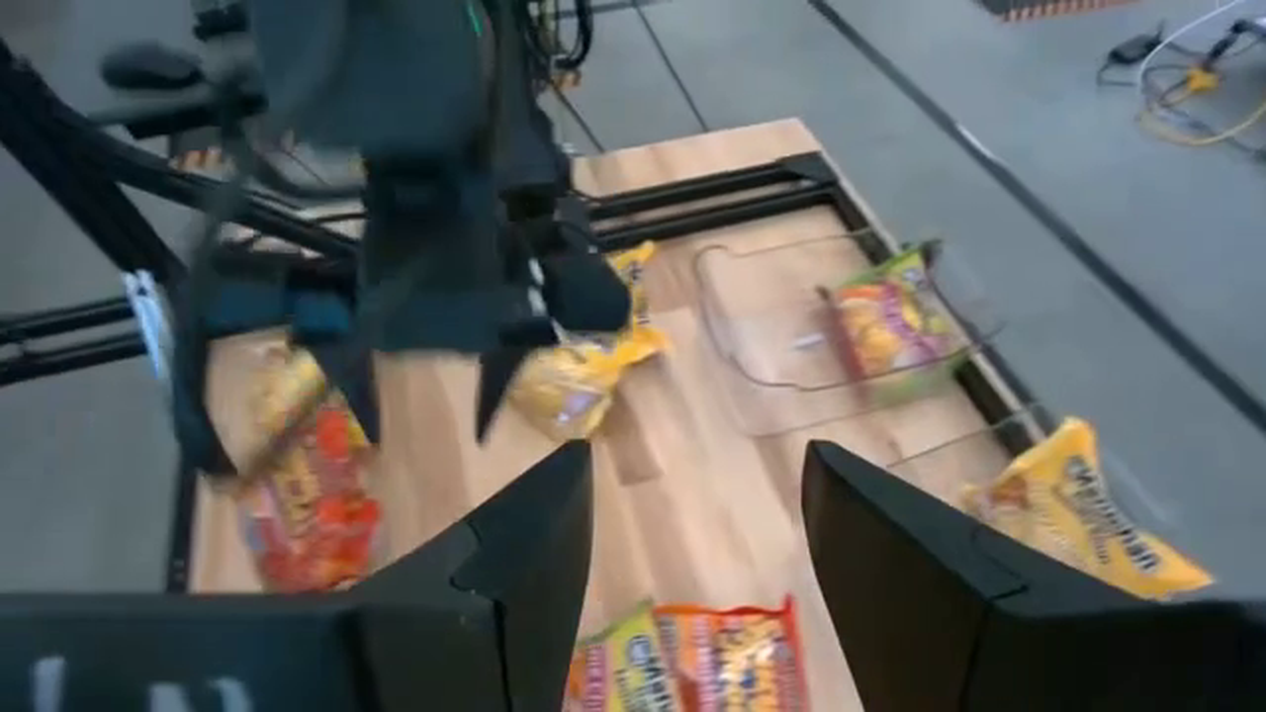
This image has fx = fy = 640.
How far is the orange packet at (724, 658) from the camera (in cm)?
46.5
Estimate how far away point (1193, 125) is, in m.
2.22
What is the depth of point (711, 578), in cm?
53.2
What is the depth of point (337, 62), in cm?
18.5
